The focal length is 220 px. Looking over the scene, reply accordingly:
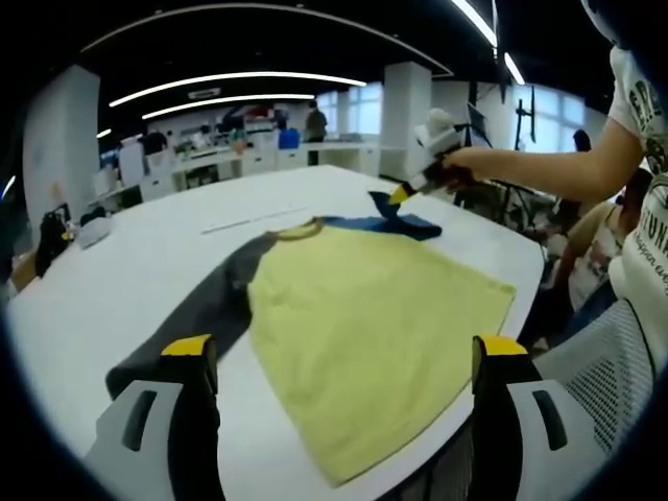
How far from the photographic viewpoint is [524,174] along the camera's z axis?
243 mm

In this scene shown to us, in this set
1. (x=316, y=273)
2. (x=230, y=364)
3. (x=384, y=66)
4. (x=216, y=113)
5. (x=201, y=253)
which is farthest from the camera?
(x=216, y=113)

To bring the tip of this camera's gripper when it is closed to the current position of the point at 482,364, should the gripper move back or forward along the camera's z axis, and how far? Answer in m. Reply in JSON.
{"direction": "back", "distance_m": 0.054}

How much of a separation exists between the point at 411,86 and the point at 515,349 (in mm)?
4695

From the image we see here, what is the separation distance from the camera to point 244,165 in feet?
7.44

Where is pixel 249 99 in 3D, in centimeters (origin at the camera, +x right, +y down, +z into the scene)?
(-241.2, -379.6, 444.3)

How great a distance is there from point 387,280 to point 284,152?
2494 mm

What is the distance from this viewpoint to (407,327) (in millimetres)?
252

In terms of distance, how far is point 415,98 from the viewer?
348.8 cm

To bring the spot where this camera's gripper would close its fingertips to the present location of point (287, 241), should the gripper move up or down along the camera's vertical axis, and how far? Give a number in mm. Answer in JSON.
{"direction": "up", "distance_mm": 60}

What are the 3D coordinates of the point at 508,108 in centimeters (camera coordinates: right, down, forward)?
(313.7, -261.8, 266.8)

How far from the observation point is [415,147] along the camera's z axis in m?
3.89

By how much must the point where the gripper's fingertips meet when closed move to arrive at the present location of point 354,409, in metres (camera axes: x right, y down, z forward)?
(0.013, 0.098, 0.037)

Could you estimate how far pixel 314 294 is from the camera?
0.30 m

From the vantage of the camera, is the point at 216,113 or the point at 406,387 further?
the point at 216,113

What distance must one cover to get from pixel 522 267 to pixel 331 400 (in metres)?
0.45

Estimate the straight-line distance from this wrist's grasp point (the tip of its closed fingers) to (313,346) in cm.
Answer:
12.2

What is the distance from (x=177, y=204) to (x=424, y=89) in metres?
4.73

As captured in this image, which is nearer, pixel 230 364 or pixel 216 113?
pixel 230 364

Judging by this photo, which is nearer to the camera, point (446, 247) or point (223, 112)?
point (446, 247)

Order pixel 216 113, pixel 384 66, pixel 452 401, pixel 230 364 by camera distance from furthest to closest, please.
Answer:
pixel 216 113, pixel 384 66, pixel 230 364, pixel 452 401

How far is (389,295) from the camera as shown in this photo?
303 millimetres

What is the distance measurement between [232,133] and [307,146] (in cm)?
302.3

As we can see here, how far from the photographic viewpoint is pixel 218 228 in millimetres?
492

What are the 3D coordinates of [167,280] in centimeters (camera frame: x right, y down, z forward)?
(-31.7, 6.1, 30.3)

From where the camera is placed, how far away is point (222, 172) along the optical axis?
3815 millimetres

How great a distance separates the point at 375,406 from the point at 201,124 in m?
6.20
